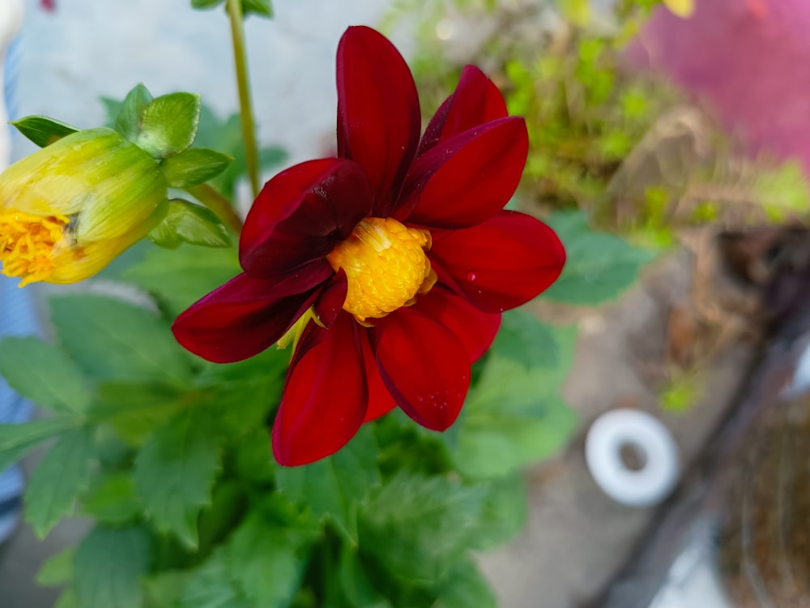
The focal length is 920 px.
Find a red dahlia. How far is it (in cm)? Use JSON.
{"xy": [381, 257], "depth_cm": 17.4}
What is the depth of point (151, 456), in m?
0.266
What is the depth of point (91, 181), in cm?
16.6
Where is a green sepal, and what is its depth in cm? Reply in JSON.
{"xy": [189, 227], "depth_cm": 18.6}
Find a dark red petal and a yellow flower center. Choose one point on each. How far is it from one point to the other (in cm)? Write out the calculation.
Dark red petal: at (376, 112), depth: about 16.9 cm
Yellow flower center: at (383, 267), depth: about 17.3 cm
Gap across the image: about 2.8 cm
Depth gap = 17.3 - 16.9 = 0.4 cm
Distance = sqrt(gap across the image^2 + depth gap^2) = sqrt(2.8^2 + 0.4^2) = 2.8 cm
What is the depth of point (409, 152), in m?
0.176
